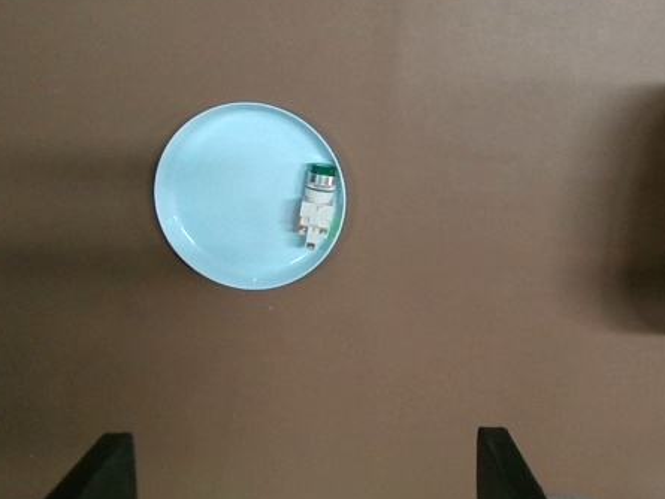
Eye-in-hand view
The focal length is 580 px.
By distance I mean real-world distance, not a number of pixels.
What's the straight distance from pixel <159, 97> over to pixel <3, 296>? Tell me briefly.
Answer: Just about 27 centimetres.
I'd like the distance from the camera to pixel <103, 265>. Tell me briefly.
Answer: Roughly 60 centimetres from the viewpoint.
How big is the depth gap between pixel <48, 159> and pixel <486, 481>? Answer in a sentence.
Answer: My estimate is 43 centimetres.
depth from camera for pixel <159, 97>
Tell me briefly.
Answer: 55 centimetres or so.
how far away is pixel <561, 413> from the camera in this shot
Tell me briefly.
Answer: Somewhere near 64 centimetres.
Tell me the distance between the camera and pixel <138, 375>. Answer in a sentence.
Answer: I'd estimate 64 centimetres.
